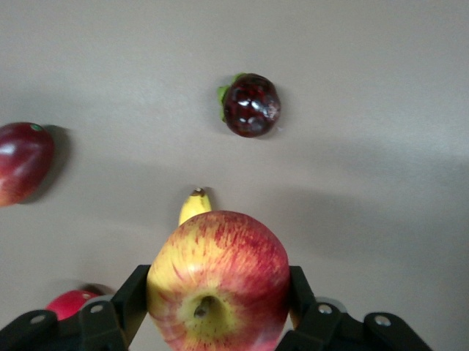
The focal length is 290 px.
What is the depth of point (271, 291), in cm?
12.2
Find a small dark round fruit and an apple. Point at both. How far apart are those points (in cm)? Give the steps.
Small dark round fruit: pixel (251, 102), depth ≈ 26.3 cm
Apple: pixel (218, 276), depth ≈ 12.0 cm
Difference in the image plane ≈ 11.5 cm
Depth difference = 26.3 − 12.0 = 14.3 cm
Straight-line distance = √(difference in the image plane² + depth difference²) = √(11.5² + 14.3²) = 18.4 cm
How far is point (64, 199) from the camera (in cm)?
35.4
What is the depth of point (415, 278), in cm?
32.9
